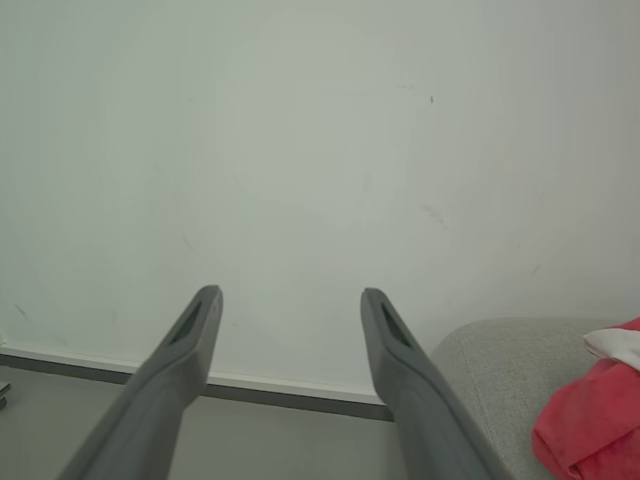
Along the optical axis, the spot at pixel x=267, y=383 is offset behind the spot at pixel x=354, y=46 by 22.0cm.
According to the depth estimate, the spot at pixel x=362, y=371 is 69.5cm from the camera.
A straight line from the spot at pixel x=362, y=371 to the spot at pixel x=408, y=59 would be 54.1cm long.
